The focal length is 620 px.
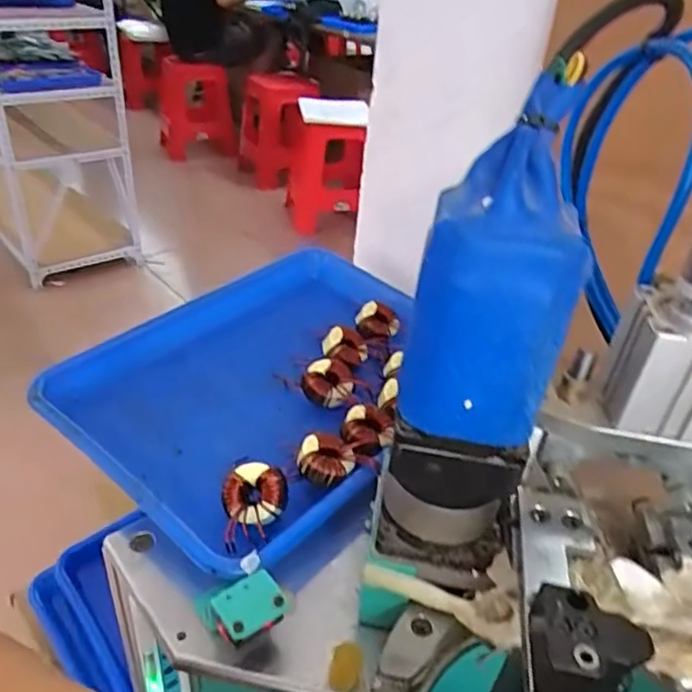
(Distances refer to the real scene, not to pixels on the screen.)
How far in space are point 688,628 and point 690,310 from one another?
0.151 m

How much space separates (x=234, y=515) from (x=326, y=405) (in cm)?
13.8

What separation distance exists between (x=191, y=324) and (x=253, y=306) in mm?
66

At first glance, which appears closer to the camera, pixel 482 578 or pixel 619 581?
pixel 619 581

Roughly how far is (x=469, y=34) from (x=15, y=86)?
2.025 metres

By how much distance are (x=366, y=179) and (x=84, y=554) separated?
55.9cm

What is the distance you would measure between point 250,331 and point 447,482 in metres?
0.336

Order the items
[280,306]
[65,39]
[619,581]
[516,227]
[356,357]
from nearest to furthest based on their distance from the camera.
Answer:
[516,227], [619,581], [356,357], [280,306], [65,39]

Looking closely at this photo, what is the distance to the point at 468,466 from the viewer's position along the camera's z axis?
286 millimetres

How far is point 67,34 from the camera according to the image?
2.373 metres

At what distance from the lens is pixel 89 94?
2209mm

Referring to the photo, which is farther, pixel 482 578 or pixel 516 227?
pixel 482 578

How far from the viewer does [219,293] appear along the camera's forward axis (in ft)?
1.928

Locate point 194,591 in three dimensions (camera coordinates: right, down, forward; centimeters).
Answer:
(-9.0, 14.6, 36.1)

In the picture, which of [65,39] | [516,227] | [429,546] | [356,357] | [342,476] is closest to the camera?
[516,227]

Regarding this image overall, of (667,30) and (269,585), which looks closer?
(667,30)

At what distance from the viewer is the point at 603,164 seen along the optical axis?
0.437 m

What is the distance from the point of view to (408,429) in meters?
0.280

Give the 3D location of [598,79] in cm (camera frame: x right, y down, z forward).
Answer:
(13.4, -14.2, 33.8)

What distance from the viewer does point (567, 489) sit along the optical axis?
334 mm

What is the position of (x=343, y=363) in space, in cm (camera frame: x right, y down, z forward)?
(-0.2, 1.5, 53.2)

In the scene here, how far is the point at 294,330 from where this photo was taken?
59.5cm

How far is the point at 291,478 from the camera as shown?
43.1 cm
